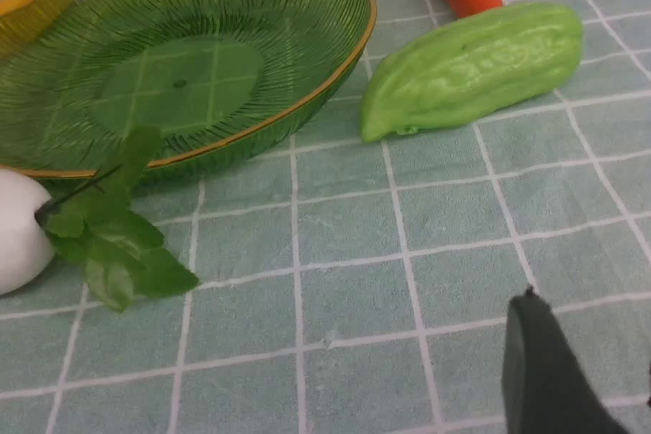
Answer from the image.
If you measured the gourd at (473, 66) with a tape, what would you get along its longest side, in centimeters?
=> 12.0 centimeters
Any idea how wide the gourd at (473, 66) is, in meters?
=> 0.049 meters
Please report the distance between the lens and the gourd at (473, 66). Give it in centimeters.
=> 30.9 centimeters
